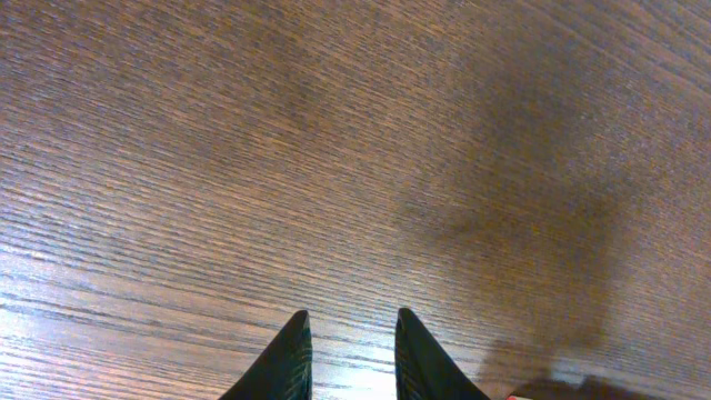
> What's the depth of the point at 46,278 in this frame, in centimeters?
12.0 centimeters.
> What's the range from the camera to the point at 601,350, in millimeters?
174 millimeters.
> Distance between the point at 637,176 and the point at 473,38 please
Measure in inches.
3.9 inches.
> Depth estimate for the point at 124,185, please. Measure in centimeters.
12.0 centimeters.
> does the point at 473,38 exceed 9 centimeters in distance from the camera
Yes.
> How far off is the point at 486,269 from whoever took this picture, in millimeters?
153 millimeters.
